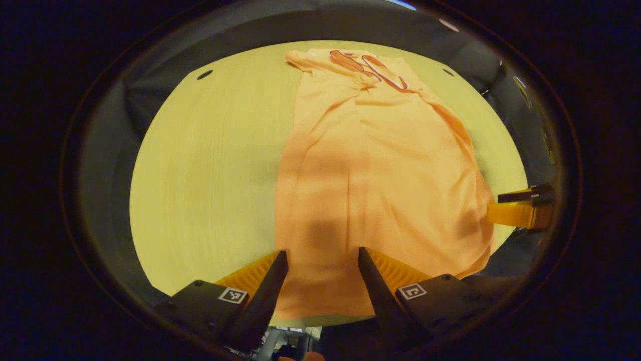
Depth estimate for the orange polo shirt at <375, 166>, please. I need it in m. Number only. 0.180
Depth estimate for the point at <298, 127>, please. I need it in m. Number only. 0.196
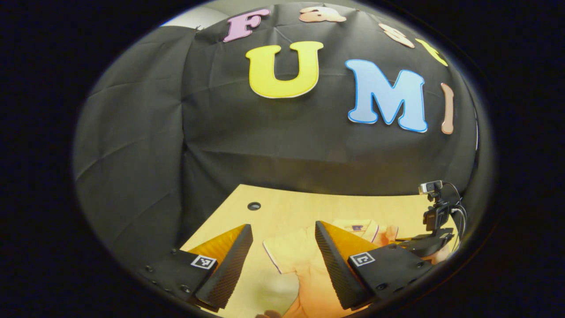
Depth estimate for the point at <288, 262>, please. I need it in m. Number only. 0.310
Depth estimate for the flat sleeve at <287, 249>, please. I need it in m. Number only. 0.362
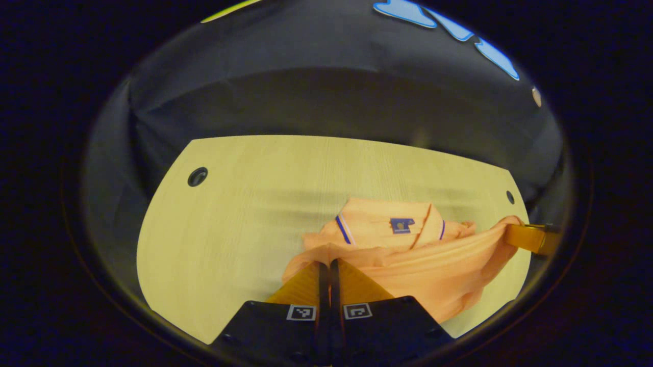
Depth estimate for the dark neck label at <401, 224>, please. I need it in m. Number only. 0.269
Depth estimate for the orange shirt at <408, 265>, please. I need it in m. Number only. 0.212
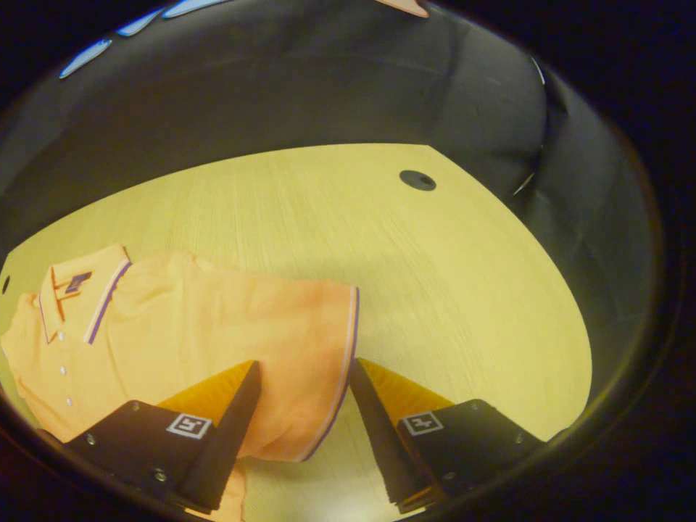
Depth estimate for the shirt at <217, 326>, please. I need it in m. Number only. 0.141
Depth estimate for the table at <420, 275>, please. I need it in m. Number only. 0.198
